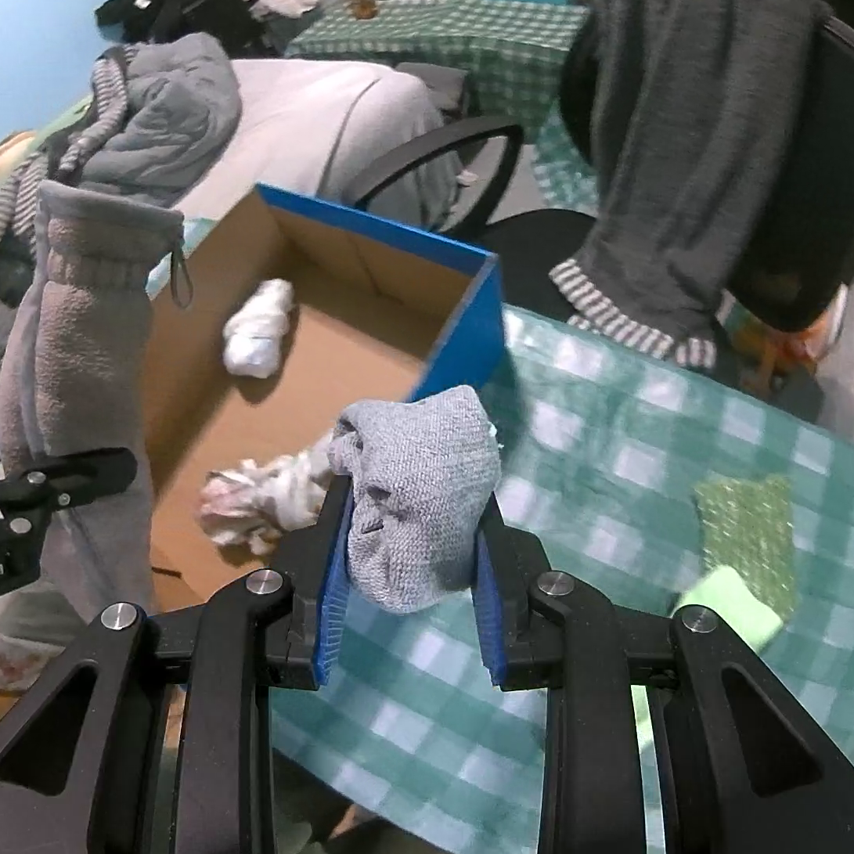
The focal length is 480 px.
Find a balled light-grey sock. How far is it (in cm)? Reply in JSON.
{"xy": [422, 463], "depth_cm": 9.4}
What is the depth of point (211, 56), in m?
1.112
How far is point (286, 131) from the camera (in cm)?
103.3
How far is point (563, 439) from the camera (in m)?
0.326
